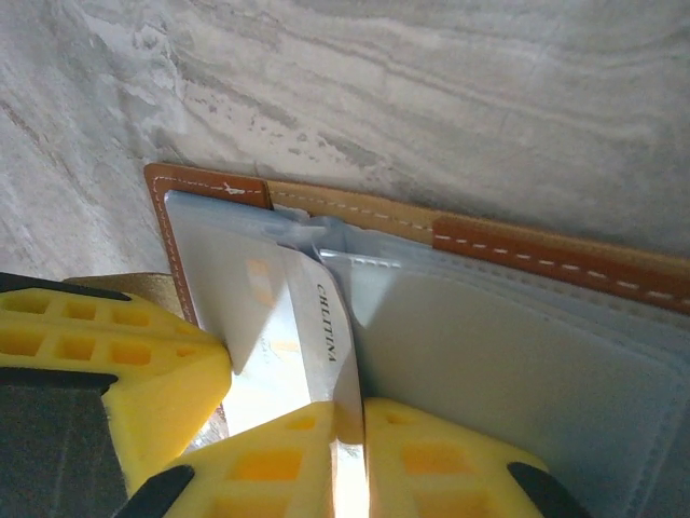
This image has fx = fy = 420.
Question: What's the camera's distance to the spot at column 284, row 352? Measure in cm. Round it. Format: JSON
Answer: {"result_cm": 11}

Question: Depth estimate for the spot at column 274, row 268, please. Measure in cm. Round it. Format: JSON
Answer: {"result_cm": 10}

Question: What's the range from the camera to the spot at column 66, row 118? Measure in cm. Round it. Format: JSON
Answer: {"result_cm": 17}

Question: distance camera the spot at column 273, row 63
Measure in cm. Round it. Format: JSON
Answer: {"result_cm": 8}

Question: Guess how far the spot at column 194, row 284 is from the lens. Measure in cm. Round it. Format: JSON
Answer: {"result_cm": 13}

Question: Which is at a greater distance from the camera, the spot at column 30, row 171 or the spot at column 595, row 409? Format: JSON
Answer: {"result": "spot at column 30, row 171"}

